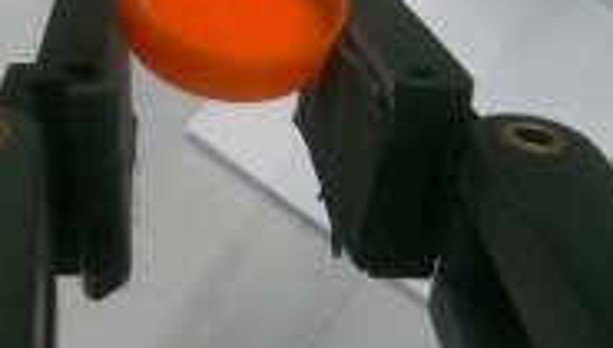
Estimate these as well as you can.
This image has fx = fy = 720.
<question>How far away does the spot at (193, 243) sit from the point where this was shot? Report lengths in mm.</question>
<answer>~164mm.</answer>
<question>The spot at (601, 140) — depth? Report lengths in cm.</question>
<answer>~19.5cm.</answer>
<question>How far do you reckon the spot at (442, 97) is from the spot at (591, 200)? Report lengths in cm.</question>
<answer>~1.7cm.</answer>
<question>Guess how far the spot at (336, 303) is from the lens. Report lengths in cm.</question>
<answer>~16.4cm.</answer>
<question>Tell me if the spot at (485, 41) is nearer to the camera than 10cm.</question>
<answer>Nope.</answer>
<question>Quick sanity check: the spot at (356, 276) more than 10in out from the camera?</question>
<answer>Nope.</answer>
